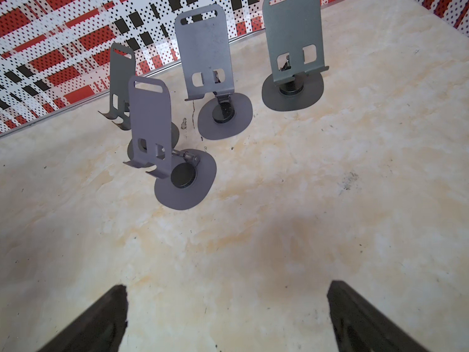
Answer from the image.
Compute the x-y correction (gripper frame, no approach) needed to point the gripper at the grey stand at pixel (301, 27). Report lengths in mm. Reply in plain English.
Aligning the claw with the grey stand at pixel (301, 27) in the gripper frame takes 82 mm right and 125 mm up.
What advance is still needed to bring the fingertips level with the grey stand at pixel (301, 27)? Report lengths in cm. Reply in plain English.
Projected onto the approach axis, the distance from the fingertips to the grey stand at pixel (301, 27) comes to 20.5 cm.
